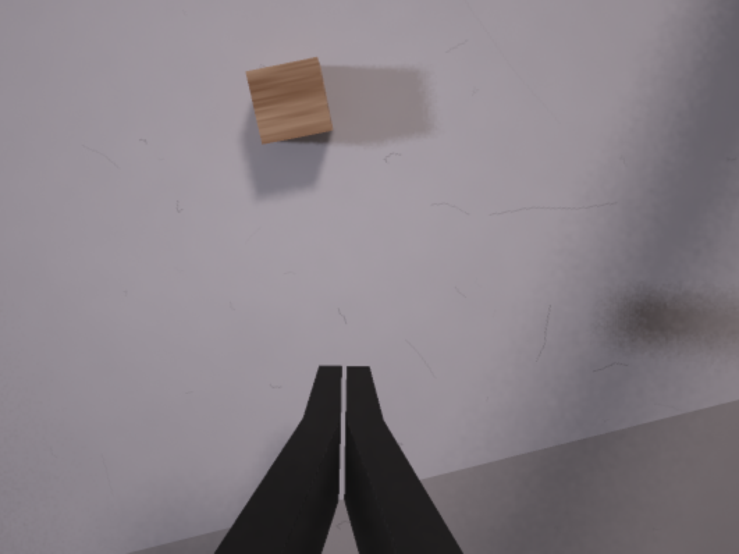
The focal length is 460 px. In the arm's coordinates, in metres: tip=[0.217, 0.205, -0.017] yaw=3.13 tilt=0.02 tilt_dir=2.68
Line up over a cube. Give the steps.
Cube: at (290, 100)
Going straight down, the gripper lands at: (343, 299)
Offset right in the image ~ -0.019 m
Offset up in the image ~ 0.078 m
Image right, in the arm's axes = (cos(yaw), sin(yaw)) = (cos(3.13), sin(3.13)) = (-1.000, 0.012)
Image up, in the arm's axes = (-sin(yaw), cos(yaw)) = (-0.012, -1.000)
Move = offset right * image right + offset up * image up = -0.019 * (-1.000, 0.012) + 0.078 * (-0.012, -1.000) = (0.018, -0.078) m
Target = tip + move = (0.217, 0.205) + (0.018, -0.078) = (0.235, 0.127) m
Length of the move = sqrt(0.018**2 + (-0.078)**2) = 0.080 m
Lined up to begin with (within 0.02 m)? 0.080 >= 0.02, so no
